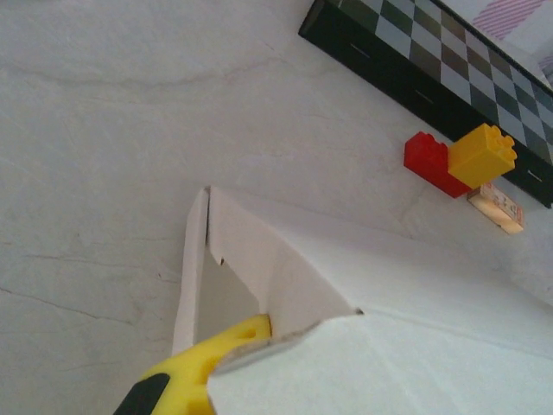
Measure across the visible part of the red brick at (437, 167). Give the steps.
Physical span ≈ 3.1 cm
Edges: (428, 182), (447, 152)
Apparent span = sqrt((447 - 428)^2 + (182 - 152)^2) = 36 px
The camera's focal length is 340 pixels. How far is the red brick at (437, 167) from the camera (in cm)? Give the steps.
Depth = focal length * physical span / apparent span = 340 * 3.1 / 36 = 29.3 cm
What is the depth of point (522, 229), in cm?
32.5
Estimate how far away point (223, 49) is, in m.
0.267
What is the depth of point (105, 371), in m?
0.144
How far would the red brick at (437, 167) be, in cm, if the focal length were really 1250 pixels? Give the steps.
Depth = focal length * physical span / apparent span = 1250 * 3.1 / 36 = 107.6 cm
